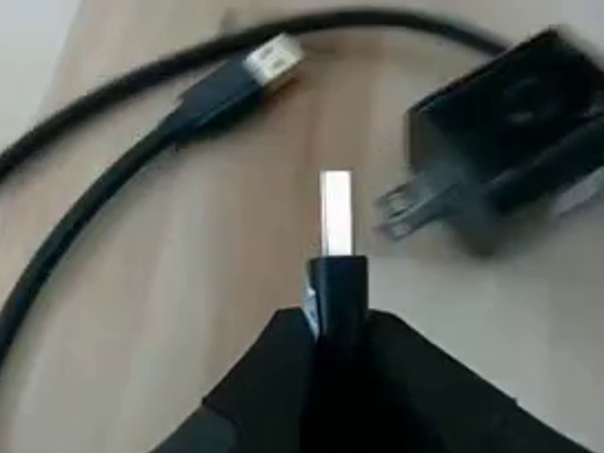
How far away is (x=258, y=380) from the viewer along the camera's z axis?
3.18 inches

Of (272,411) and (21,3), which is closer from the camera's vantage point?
(272,411)

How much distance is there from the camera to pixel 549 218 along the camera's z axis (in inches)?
6.72

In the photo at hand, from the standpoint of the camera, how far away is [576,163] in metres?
0.148

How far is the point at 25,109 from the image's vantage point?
0.668 feet

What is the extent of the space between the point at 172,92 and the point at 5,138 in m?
0.049

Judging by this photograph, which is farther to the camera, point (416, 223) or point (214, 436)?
point (416, 223)

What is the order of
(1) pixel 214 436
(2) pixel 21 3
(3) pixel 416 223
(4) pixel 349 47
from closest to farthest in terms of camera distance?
(1) pixel 214 436, (3) pixel 416 223, (4) pixel 349 47, (2) pixel 21 3

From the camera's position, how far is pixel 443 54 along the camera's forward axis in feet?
0.639

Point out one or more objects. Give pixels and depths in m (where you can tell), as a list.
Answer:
- thin black cable (36, 274)
- small black wall charger cube (525, 143): 0.148 m
- silver-tipped black USB plug (331, 234)

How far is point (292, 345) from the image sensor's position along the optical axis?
91 millimetres

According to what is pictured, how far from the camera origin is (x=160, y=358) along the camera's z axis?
0.553 ft

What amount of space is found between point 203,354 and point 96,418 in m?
0.029

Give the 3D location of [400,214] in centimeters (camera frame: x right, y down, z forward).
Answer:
(2.3, -0.3, 17.1)

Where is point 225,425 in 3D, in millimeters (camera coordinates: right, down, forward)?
(-8, 19, 69)

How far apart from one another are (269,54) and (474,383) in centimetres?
13.4

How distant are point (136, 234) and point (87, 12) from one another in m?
0.079

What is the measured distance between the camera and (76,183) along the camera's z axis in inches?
7.54
